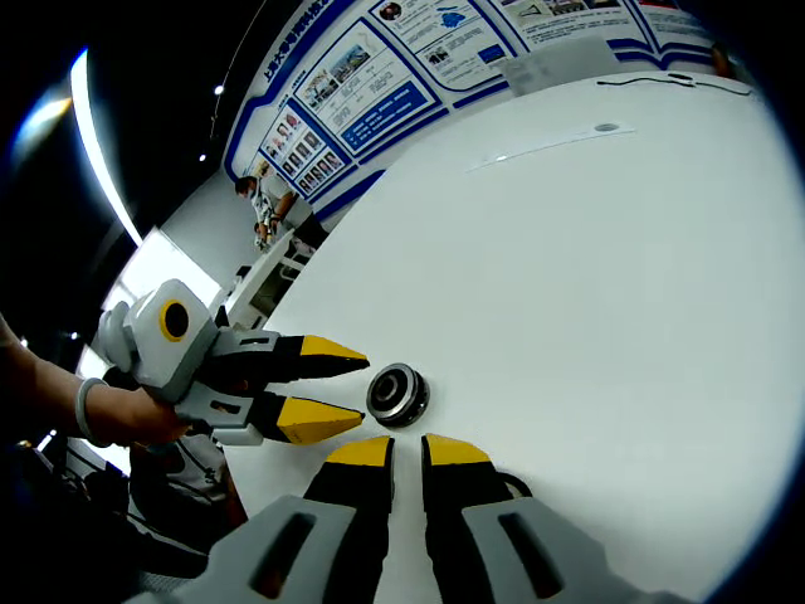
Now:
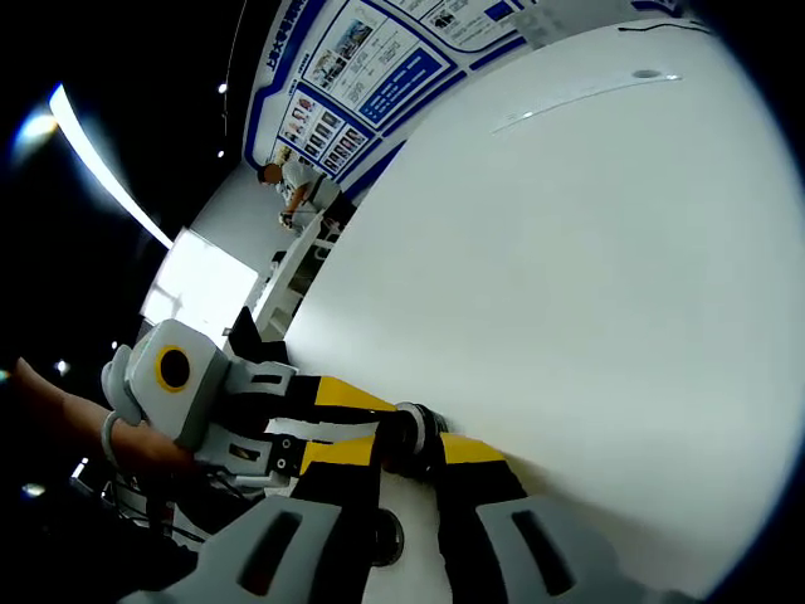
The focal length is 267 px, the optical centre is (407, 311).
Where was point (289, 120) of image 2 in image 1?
[273, 134]
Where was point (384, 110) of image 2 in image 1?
[364, 137]
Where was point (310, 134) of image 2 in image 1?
[290, 151]
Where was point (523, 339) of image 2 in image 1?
[485, 313]
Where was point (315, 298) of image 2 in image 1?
[291, 301]
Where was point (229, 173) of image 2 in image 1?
[206, 178]
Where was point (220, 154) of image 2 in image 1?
[202, 157]
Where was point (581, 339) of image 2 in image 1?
[527, 309]
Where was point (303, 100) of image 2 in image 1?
[290, 116]
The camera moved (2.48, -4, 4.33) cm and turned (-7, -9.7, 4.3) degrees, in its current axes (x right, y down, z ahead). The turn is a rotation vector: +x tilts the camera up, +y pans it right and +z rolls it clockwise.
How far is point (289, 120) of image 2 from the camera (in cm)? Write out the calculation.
Same point in image 1: (273, 134)
Lens distortion: too large to triangulate
Depth by eye ≈ 231.3 cm
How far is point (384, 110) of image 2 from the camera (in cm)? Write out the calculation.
Same point in image 1: (364, 137)
Lens distortion: too large to triangulate
Depth by eye ≈ 195.0 cm
